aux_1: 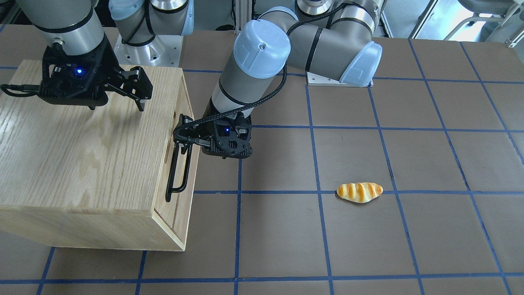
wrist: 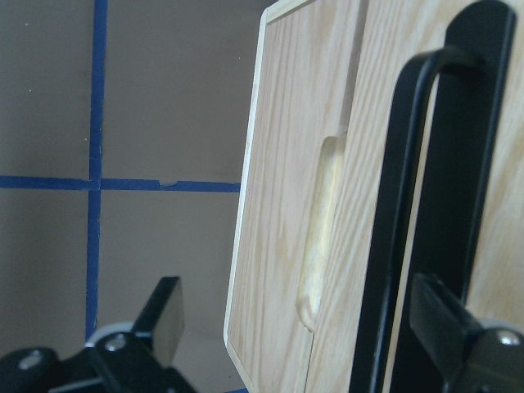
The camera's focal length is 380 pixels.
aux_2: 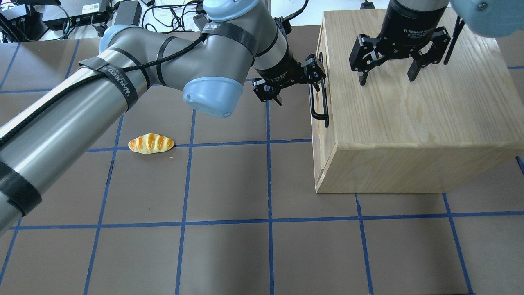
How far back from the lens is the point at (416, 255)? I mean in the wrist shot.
160 millimeters
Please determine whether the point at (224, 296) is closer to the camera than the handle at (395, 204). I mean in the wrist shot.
no
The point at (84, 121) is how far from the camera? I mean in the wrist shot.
315 millimeters
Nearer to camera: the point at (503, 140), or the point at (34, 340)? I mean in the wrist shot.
the point at (503, 140)
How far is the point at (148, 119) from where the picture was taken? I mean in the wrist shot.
333 millimeters
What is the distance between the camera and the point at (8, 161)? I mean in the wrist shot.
300 millimeters
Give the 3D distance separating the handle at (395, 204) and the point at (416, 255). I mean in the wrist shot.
37 millimeters
